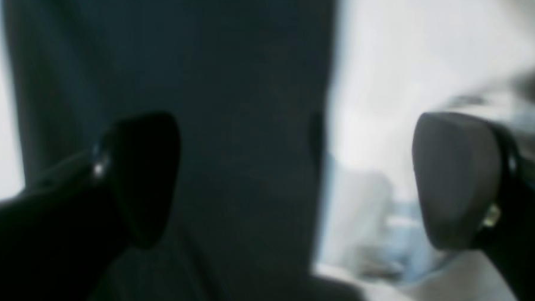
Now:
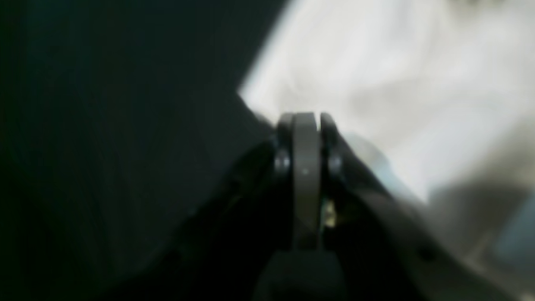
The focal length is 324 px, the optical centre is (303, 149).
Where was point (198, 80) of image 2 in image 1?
[288, 250]
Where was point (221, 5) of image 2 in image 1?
[289, 190]
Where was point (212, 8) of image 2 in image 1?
[282, 192]
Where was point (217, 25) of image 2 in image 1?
[291, 206]
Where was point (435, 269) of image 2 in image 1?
on the gripper
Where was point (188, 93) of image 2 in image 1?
[282, 260]
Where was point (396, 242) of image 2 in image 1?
on the gripper
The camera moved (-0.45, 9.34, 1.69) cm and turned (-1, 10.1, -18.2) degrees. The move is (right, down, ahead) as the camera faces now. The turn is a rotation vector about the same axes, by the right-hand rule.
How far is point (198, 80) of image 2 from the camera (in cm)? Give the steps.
In image 1: (288, 250)
Lens distortion: small
Without the rotation = (288, 250) rotated by (1, -10.1, 18.2) degrees = (200, 228)
Shift in y = 228 - 80 = 148 px
Pixels from centre = 228 - 149 = 79 px
Depth = (focal length * move down - pixels from centre * move ahead) / shift = (324 * 9.34 - 79 * 1.69) / 148 = (3026.16 - 133.51) / 148 = 2892.65 / 148 = 19.5 cm
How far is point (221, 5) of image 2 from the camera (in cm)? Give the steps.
In image 1: (289, 190)
Lens distortion: small
Without the rotation = (289, 190) rotated by (1, -10.1, 18.2) degrees = (220, 170)
Shift in y = 170 - 5 = 165 px
Pixels from centre = 170 - 149 = 21 px
Depth = (focal length * move down - pixels from centre * move ahead) / shift = (324 * 9.34 - 21 * 1.69) / 165 = (3026.16 - 35.49) / 165 = 2990.67 / 165 = 18.1 cm
